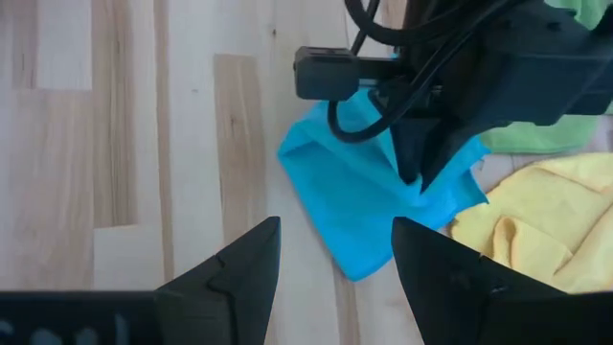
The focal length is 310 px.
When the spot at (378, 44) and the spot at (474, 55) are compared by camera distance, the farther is the spot at (378, 44).
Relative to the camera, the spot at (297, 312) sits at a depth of 252 mm.
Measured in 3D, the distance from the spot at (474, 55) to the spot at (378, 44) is 200 mm.
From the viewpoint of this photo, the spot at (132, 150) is 230 mm away.
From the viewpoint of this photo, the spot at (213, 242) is 239 mm away.
